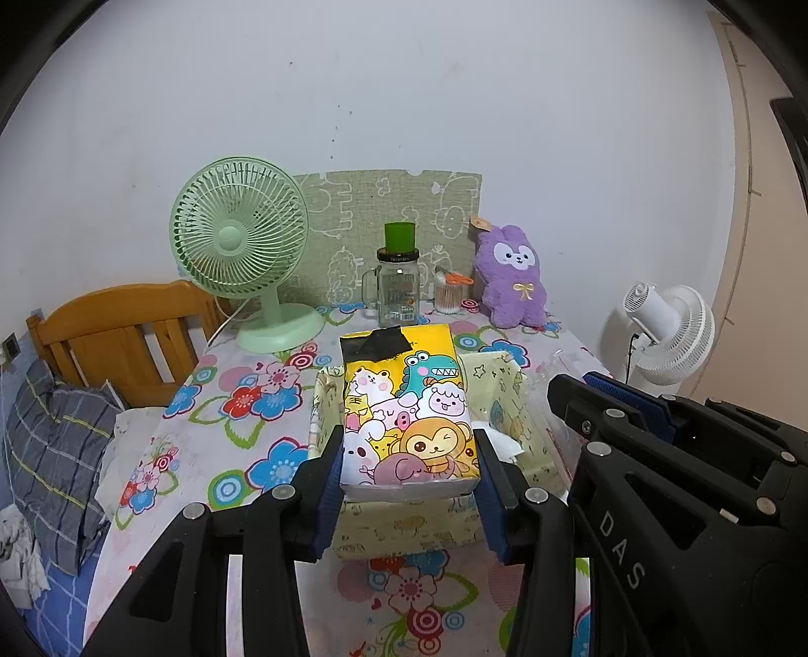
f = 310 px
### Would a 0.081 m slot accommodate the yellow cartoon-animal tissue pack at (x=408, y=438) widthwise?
Yes

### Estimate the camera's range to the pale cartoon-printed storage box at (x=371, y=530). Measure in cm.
~18.0 cm

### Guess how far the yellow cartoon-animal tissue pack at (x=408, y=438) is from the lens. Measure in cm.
~10.4 cm

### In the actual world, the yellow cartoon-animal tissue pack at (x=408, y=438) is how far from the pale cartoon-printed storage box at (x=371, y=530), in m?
~0.117 m

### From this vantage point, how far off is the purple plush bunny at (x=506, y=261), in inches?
~22.0 in

